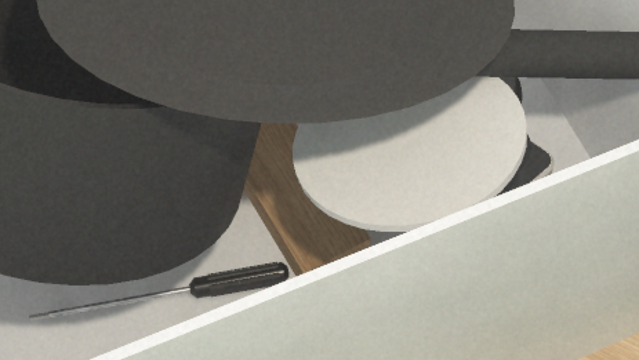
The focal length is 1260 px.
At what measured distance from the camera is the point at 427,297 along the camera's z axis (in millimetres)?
487

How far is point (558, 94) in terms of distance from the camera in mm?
711

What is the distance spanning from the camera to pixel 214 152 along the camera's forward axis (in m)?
0.528

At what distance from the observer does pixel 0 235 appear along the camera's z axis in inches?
20.59

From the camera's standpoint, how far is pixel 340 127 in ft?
1.861

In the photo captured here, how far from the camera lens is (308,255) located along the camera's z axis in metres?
0.651

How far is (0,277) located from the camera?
0.675 metres
